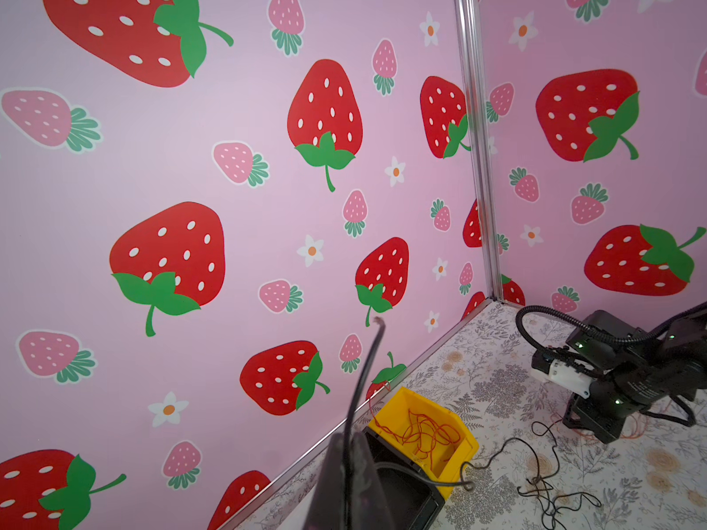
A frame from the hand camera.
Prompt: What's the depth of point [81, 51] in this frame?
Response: 408 millimetres.

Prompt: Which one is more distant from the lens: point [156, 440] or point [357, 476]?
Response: That's point [156, 440].

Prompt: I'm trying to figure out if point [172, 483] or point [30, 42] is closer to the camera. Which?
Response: I'd say point [30, 42].

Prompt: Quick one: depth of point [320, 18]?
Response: It's about 565 millimetres away.

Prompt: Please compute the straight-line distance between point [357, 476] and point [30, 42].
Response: Approximately 603 millimetres.

